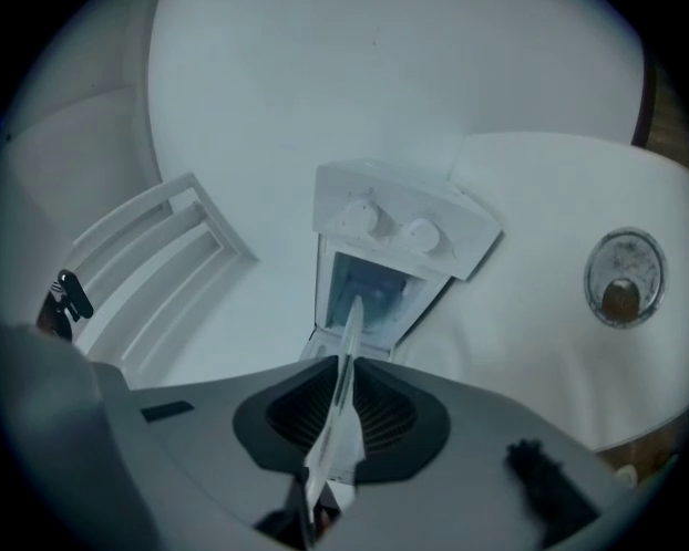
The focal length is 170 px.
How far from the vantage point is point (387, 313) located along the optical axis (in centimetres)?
53.4

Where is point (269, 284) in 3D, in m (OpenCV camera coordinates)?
(-0.405, 0.051, 0.866)

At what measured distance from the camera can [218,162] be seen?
1.888ft

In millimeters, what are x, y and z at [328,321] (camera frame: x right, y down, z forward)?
(-47, 133, 473)

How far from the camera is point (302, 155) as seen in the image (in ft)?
1.59

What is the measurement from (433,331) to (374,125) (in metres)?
0.54

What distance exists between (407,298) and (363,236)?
25.1 cm

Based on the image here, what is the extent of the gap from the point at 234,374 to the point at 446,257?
79.7cm

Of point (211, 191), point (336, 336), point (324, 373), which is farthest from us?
point (211, 191)

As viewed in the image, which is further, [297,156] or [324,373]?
[297,156]

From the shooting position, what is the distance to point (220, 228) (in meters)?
0.88

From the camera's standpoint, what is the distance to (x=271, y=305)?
0.78 meters

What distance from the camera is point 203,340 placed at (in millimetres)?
608

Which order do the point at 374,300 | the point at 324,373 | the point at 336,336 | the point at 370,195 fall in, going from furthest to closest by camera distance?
the point at 374,300
the point at 336,336
the point at 370,195
the point at 324,373

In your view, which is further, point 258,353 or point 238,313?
point 238,313

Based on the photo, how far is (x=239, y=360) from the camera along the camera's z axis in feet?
1.93

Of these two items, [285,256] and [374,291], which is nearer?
[374,291]

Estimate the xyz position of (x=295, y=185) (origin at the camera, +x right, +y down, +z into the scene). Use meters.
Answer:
(-0.184, -0.335, 0.567)

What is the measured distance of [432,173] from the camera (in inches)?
15.99

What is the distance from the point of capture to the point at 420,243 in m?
0.19

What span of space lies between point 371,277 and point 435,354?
40.0cm

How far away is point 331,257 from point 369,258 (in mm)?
67

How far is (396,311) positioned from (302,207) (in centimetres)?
51.1
